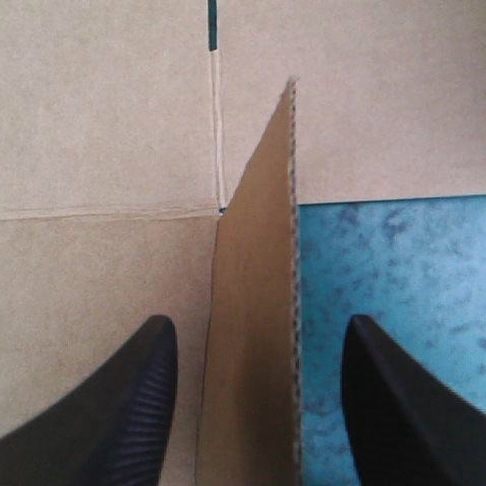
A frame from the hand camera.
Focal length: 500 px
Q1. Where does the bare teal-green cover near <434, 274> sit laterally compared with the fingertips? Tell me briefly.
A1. 0.060 m to the right, more or less.

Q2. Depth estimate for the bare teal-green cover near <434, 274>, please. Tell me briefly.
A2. Roughly 0.169 m from the viewpoint.

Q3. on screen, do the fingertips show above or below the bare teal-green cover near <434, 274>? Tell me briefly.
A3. In the picture, the fingertips are below the bare teal-green cover near <434, 274>.

